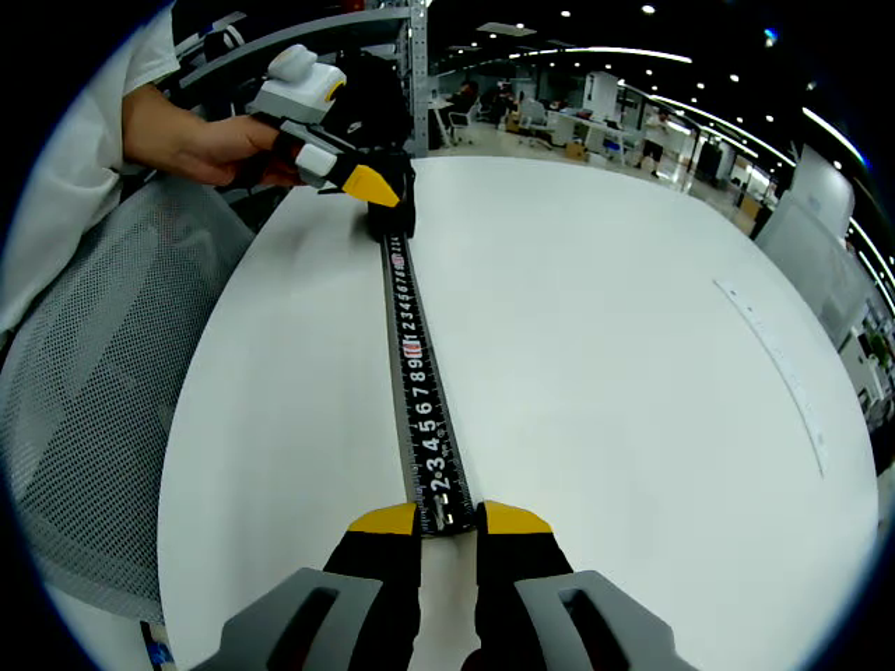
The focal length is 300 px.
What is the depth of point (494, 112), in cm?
382.4
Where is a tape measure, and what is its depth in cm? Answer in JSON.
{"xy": [427, 439], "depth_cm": 14.0}
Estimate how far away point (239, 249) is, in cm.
29.6
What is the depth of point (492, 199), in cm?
36.3
